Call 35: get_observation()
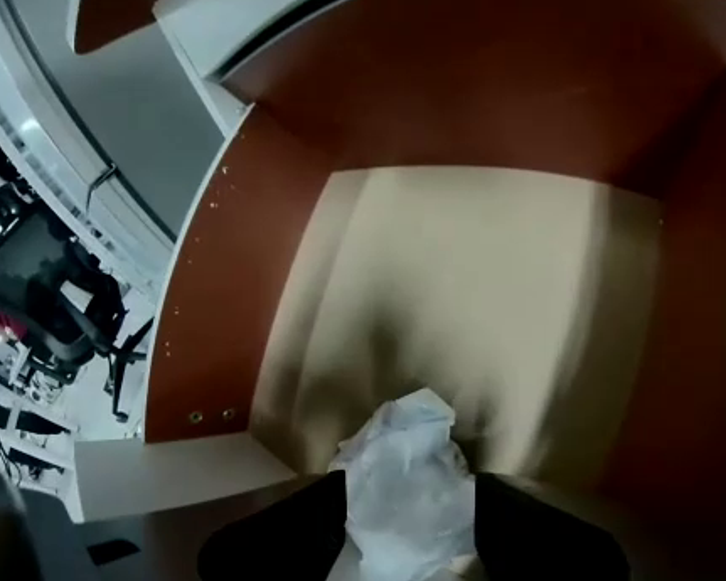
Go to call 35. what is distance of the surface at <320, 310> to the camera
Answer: 0.220 metres
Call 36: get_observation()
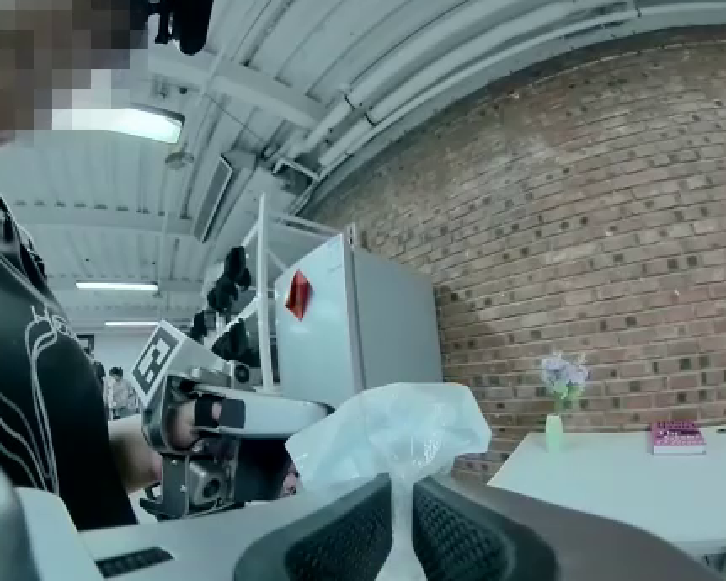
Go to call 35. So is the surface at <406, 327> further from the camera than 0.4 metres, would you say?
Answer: no
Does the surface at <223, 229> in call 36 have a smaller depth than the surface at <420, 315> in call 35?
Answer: no
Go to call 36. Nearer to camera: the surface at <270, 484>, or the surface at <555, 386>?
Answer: the surface at <270, 484>
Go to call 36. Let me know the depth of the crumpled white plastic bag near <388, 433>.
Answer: 0.102 metres
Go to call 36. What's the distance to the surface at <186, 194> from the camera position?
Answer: 2.535 metres
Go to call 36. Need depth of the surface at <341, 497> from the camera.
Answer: 0.071 metres
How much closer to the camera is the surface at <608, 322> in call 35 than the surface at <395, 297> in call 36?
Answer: 0.904 metres
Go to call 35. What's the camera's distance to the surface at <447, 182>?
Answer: 0.195 metres
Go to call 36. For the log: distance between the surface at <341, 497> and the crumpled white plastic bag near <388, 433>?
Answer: 0.038 metres
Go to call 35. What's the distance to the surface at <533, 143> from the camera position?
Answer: 0.137 metres
